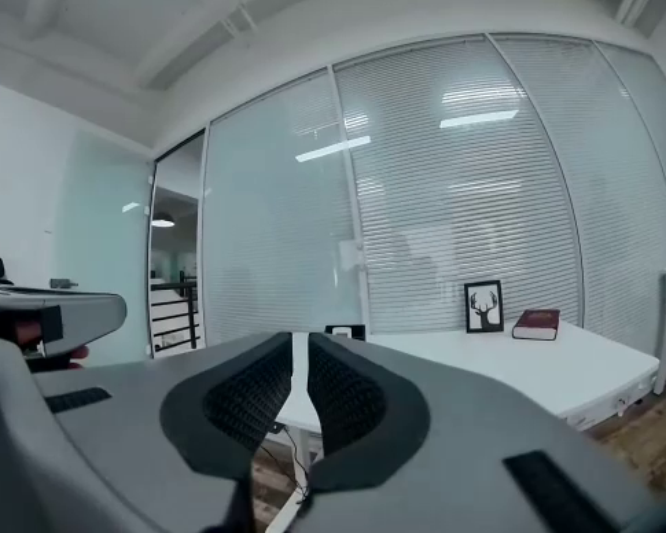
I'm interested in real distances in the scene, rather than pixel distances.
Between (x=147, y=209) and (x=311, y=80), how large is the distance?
6.631 ft

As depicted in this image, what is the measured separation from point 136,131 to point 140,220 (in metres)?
1.112

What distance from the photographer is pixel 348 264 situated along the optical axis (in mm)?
1025

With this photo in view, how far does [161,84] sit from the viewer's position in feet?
4.881

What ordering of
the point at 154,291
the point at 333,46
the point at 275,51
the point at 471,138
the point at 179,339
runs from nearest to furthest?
1. the point at 471,138
2. the point at 333,46
3. the point at 275,51
4. the point at 154,291
5. the point at 179,339

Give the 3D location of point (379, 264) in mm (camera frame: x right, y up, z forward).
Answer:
(220, 7, 986)

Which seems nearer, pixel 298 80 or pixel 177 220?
pixel 298 80

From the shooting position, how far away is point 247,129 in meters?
1.194

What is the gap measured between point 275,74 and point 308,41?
1.274ft

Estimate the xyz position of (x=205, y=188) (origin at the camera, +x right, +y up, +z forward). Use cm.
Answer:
(-96.1, 57.2, 130.9)

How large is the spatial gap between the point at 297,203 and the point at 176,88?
8.221ft

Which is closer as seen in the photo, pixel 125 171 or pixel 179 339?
pixel 125 171

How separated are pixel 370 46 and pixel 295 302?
1699 mm

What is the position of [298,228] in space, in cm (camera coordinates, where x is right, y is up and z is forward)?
(-18.3, 20.2, 109.3)

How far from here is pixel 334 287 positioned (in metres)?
1.047

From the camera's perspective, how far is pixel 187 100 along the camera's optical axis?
143.4 centimetres

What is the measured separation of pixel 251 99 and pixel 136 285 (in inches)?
79.55

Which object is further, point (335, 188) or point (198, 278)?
point (198, 278)

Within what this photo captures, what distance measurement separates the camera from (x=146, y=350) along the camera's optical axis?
1560mm

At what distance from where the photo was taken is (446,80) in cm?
82.9

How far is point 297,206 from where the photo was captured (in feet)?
3.586

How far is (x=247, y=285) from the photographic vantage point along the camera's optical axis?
119.7 cm

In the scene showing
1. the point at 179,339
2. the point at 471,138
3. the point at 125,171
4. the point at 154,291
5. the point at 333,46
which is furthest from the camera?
the point at 179,339
